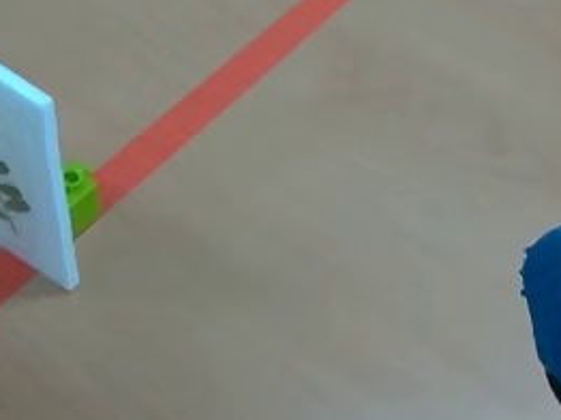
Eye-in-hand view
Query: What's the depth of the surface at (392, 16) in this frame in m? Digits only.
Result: 0.464
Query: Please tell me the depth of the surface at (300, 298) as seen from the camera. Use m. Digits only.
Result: 0.342
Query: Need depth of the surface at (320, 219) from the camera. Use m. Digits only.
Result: 0.369
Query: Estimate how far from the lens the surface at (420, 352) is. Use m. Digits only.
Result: 0.330
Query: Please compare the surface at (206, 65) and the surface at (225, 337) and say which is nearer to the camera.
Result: surface at (225, 337)
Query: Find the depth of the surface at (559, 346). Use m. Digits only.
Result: 0.105
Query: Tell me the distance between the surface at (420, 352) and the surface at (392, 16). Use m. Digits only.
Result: 0.211
